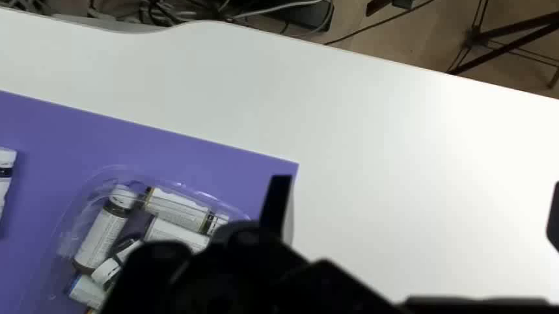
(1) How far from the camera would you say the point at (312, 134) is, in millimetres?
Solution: 476 millimetres
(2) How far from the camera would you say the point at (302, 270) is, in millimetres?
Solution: 97 millimetres
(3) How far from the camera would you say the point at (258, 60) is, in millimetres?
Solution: 463 millimetres
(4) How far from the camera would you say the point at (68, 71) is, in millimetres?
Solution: 443 millimetres
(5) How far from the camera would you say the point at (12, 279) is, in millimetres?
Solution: 455 millimetres
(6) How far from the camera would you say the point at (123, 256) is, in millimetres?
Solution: 440 millimetres
